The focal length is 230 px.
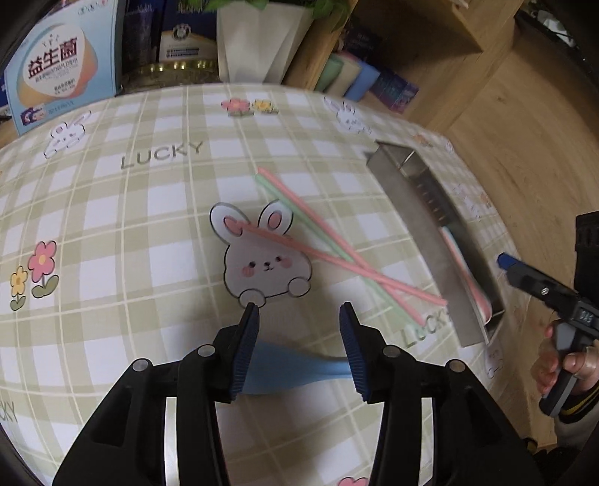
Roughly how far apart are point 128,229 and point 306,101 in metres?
0.322

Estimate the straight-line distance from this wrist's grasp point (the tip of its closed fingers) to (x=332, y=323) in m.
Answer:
0.053

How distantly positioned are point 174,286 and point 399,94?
719mm

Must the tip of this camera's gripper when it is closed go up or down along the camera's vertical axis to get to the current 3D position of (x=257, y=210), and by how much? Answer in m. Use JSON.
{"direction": "up", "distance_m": 0.068}

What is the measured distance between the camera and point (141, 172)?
6.86 inches

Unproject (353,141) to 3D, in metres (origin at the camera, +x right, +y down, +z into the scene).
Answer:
(0.086, -0.165, 0.319)

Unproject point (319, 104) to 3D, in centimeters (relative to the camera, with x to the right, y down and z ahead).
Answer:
(3.7, -24.3, 33.3)

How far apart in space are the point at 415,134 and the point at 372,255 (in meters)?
0.449

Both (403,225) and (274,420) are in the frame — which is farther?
(403,225)

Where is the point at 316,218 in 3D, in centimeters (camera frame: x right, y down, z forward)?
(1.8, -2.8, 21.4)

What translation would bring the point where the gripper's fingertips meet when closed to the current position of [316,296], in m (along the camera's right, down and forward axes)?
(0.015, 0.002, 0.046)

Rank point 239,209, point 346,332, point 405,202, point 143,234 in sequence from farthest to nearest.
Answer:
point 405,202
point 239,209
point 143,234
point 346,332

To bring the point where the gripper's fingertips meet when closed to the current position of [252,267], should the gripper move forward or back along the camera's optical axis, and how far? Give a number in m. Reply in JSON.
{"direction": "forward", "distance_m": 0.040}

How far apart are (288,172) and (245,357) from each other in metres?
0.194

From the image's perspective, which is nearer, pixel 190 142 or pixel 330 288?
pixel 330 288

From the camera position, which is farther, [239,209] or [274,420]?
[239,209]

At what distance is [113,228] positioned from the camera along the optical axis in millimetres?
142

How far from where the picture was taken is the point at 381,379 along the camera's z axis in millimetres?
65

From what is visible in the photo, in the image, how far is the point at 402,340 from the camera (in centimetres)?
18.3

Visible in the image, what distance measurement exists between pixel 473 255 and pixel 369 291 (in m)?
0.186

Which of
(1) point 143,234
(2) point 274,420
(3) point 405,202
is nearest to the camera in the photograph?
(2) point 274,420

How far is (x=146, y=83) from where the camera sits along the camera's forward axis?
0.288m

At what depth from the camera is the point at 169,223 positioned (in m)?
0.163

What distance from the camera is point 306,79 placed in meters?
0.332

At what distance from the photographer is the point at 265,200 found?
205mm

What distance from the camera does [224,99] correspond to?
10.66 inches

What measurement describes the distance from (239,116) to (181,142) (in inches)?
3.69
